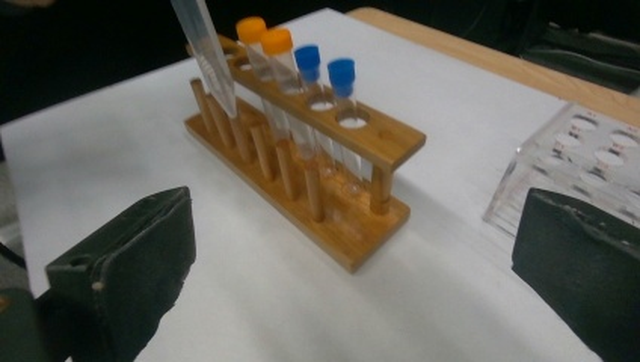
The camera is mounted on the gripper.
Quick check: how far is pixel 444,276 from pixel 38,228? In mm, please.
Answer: About 330 mm, straight-line.
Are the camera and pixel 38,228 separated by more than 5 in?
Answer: Yes.
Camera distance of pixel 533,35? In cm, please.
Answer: 154 cm, roughly.
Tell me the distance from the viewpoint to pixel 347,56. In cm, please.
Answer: I'd estimate 46 cm.
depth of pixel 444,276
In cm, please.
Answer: Roughly 23 cm.
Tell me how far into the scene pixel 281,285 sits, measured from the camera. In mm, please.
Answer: Roughly 229 mm from the viewpoint.
